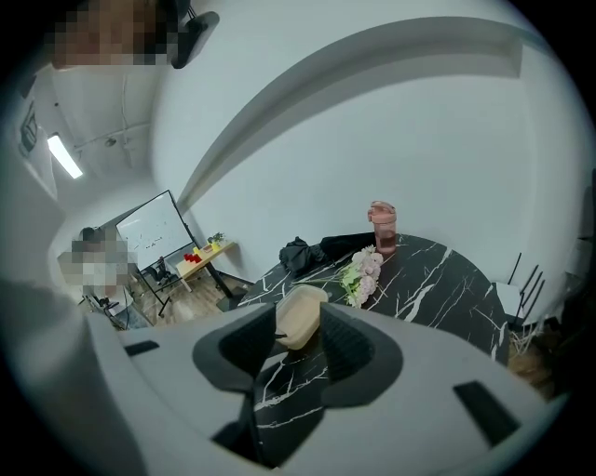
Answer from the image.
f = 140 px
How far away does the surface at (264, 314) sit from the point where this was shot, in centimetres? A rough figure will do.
around 9 centimetres
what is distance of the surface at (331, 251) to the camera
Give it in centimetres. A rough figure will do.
around 54 centimetres
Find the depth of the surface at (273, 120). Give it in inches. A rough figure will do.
around 24 inches
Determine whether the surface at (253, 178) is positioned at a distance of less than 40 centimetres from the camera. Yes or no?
no
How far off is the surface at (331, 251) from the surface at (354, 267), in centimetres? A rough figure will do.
around 18 centimetres
